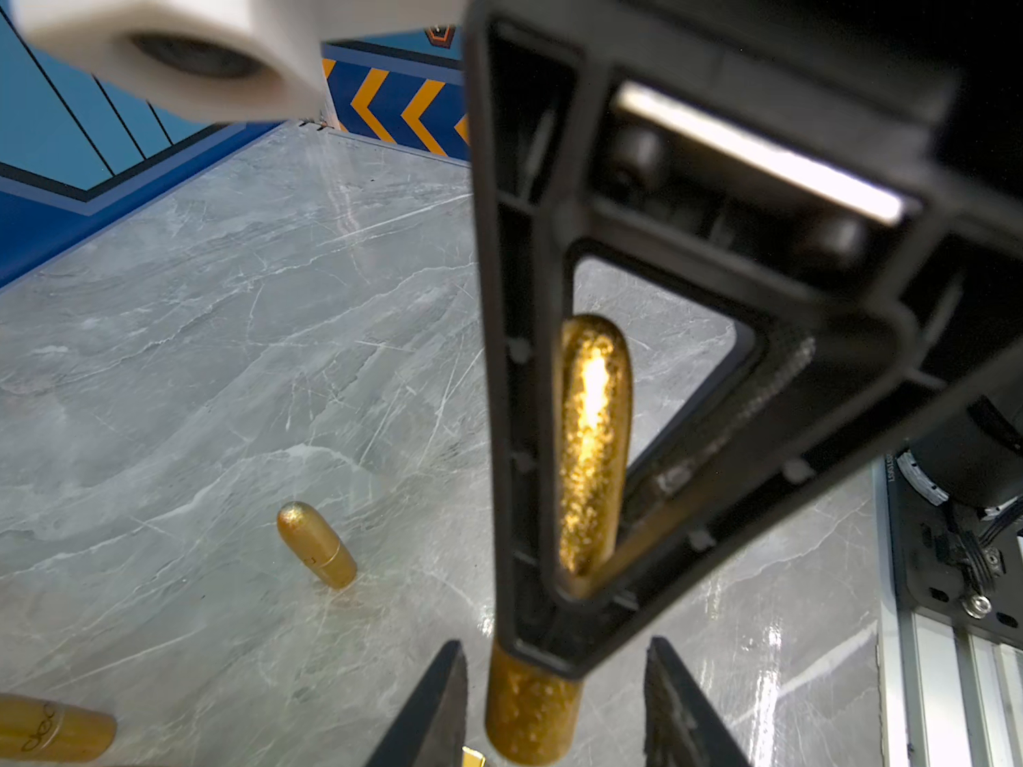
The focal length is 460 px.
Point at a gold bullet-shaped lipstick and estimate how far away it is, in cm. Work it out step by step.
Pixel: (27, 739)
Edge pixels: (16, 759), (22, 695)
Size in the image = sqrt((22 - 16)^2 + (759 - 695)^2) = 64 px
Real size ≈ 2.4 cm
Distance from the camera = focal length * real size / size in the image = 460 * 2.4 / 64 = 17.2 cm
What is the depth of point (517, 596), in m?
0.07
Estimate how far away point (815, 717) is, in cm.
23.4
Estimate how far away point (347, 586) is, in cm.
26.2
